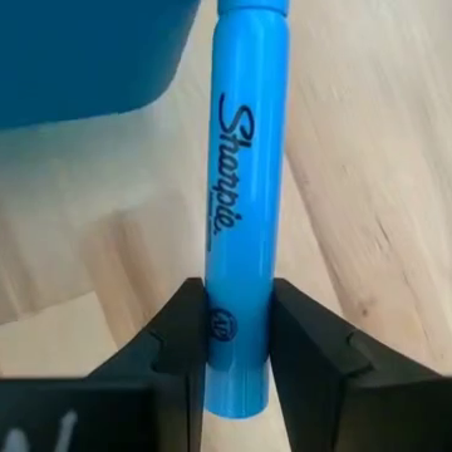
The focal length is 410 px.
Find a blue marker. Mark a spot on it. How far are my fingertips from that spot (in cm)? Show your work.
Where the fingertips would meet: at (239, 300), depth ≈ 11.0 cm
Blue marker: at (239, 215), depth ≈ 8.7 cm
Ahead = object depth − fingertip depth = 8.7 − 11.0 = -2.3 cm
Right of the fingertips ≈ -0.2 cm
Down from the fingertips ≈ -2.2 cm
Total distance = √(ahead² + right² + down²) = √((-2.3)² + (-0.2)² + (-2.2)²) = 3.2 cm
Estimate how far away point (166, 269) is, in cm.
16.2
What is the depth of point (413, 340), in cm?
17.9
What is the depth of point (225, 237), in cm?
8.9
